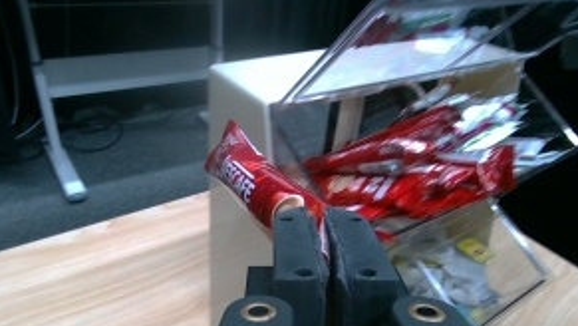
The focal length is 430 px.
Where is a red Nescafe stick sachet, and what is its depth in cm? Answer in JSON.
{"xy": [267, 191], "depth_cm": 12.9}
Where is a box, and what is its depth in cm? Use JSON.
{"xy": [441, 42], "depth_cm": 23.4}
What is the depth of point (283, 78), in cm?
25.7
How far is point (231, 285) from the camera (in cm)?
34.0
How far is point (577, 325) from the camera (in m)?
0.465
